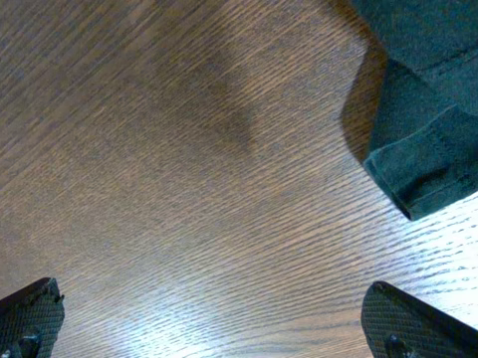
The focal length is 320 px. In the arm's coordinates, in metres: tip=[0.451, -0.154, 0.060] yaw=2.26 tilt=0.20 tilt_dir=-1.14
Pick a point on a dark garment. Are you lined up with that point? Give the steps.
Dark garment: at (452, 139)
Going straight down, the gripper lands at: (238, 201)
Offset right in the image ≈ 0.081 m
Offset up in the image ≈ 0.037 m
Image right, in the arm's axes = (cos(yaw), sin(yaw)) = (cos(2.26), sin(2.26)) = (-0.636, 0.772)
Image up, in the arm's axes = (-sin(yaw), cos(yaw)) = (-0.772, -0.636)
Move = offset right × image right + offset up × image up = 0.081 × (-0.636, 0.772) + 0.037 × (-0.772, -0.636) = (-0.080, 0.039) m
New position = tip + move = (0.451, -0.154) + (-0.080, 0.039) = (0.371, -0.115) m
Length of the move = √((-0.080)² + 0.039²) = 0.089 m
Lined up (within 0.02 m)? 0.089 ≥ 0.02, so no
